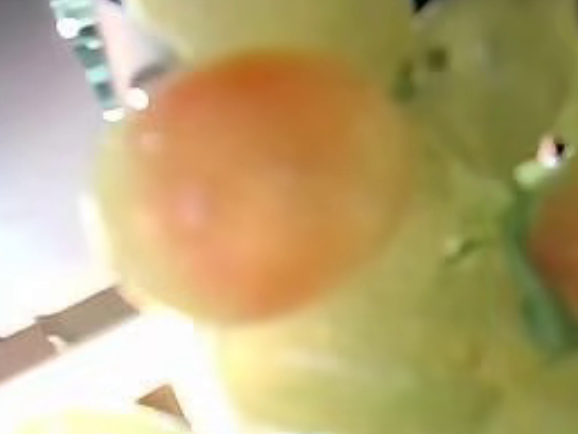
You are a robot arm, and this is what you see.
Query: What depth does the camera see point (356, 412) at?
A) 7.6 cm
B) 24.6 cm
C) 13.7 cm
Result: A)
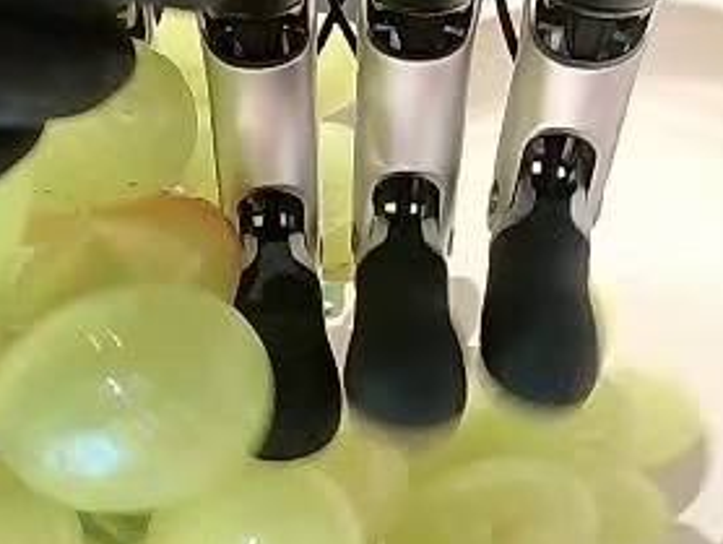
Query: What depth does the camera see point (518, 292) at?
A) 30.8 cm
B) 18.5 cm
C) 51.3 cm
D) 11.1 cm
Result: D)
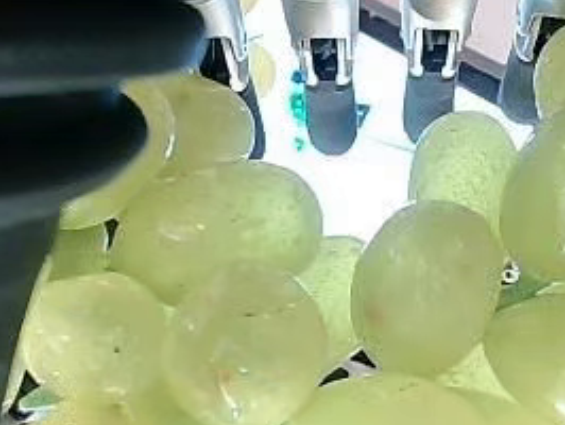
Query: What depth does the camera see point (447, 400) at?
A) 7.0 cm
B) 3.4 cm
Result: A)
